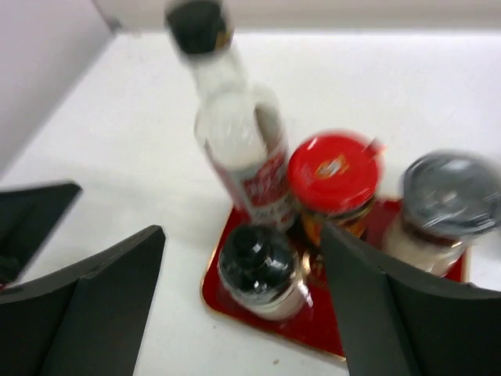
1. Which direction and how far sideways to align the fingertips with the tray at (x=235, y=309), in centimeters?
1.2 cm left
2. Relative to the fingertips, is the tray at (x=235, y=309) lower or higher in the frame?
lower
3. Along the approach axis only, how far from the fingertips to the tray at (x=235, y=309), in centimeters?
2.8 cm
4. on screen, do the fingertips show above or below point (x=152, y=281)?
above
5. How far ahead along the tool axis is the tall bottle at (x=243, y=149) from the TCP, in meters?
0.075 m
